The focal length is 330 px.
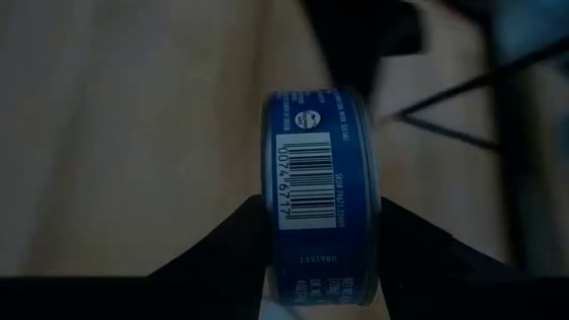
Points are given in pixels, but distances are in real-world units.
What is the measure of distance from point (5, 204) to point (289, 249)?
0.194 m

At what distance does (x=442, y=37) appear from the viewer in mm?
476

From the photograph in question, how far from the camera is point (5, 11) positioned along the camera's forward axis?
0.211 metres

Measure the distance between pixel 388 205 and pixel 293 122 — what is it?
0.037 m

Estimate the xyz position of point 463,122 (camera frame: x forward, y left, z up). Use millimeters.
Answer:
(452, -247, 52)

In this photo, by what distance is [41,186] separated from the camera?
0.660ft

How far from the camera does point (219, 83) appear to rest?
0.910 ft

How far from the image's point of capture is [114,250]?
0.700 feet

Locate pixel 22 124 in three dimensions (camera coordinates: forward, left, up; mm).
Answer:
(203, 164, 22)

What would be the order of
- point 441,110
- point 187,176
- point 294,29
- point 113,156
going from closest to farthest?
1. point 113,156
2. point 187,176
3. point 294,29
4. point 441,110

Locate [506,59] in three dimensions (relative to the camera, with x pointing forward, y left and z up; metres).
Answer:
(0.561, -0.384, 0.174)

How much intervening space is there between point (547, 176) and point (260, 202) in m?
0.621

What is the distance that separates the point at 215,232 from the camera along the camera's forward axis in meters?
0.077

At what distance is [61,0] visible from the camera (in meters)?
0.229

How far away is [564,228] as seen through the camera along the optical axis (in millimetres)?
524

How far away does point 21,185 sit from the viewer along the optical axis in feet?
0.644

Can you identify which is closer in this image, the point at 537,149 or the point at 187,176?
the point at 187,176

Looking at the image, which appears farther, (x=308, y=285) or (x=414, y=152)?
(x=414, y=152)

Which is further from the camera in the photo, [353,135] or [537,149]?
[537,149]

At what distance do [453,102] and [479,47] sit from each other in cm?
15.4

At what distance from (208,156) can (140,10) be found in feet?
0.419

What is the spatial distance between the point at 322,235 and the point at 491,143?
19.17 inches

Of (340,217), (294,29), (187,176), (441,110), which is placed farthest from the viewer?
(441,110)
